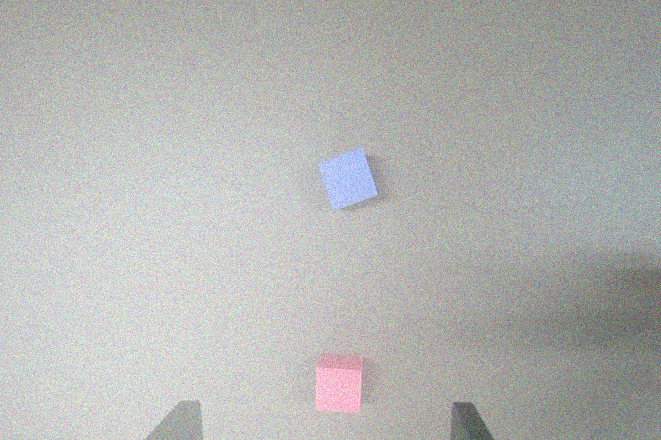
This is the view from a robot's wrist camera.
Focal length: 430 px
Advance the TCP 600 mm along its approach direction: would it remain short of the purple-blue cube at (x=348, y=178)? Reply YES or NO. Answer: NO
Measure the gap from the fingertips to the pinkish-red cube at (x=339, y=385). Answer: 423 mm
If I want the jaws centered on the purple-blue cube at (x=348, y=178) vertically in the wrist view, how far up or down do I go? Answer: up: 141 mm
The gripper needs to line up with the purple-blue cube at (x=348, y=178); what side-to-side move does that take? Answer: right: 3 mm
